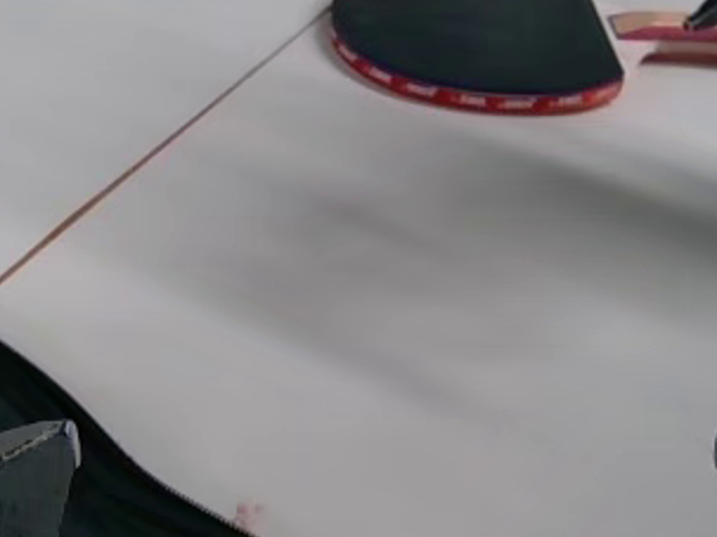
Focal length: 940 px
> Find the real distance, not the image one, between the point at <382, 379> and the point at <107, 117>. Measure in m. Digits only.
0.194
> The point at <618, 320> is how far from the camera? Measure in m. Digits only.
0.352
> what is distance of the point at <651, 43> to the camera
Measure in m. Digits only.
0.529
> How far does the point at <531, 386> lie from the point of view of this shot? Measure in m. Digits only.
0.321
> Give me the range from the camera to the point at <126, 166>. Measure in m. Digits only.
0.398
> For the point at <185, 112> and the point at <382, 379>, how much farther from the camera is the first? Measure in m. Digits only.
0.119
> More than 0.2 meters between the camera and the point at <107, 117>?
Yes.
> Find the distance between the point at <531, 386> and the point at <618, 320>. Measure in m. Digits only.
0.053
